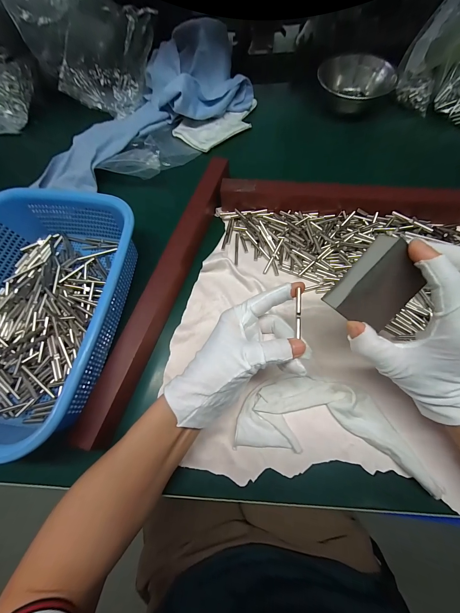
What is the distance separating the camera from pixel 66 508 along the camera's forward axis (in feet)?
0.652

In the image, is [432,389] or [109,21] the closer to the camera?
[432,389]

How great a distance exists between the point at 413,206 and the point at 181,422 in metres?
0.385

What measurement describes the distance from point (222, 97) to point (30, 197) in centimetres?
35.0

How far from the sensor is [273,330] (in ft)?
0.764

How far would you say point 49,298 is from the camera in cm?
31.0

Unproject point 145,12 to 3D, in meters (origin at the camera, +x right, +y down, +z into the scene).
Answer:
(-0.152, -0.528, 0.436)

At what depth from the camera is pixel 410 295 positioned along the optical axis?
19.3cm

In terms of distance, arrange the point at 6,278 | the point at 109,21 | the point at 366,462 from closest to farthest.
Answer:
the point at 366,462, the point at 6,278, the point at 109,21

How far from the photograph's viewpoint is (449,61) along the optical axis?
378 mm

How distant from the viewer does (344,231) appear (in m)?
0.320

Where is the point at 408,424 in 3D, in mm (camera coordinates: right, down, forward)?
(177, 117, 241)

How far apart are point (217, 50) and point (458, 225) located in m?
0.467

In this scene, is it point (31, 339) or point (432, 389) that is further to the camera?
point (31, 339)

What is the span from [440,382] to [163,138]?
514 millimetres

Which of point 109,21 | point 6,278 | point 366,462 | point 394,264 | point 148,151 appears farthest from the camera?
point 109,21

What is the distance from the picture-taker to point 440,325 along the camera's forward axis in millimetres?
170

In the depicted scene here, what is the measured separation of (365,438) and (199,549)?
30.5 centimetres

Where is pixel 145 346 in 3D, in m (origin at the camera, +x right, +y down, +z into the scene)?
(-0.095, 0.045, 0.271)

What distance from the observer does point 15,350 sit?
285 millimetres

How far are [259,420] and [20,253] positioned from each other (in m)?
0.393

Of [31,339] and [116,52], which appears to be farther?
[116,52]

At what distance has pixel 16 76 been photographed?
44.8 centimetres
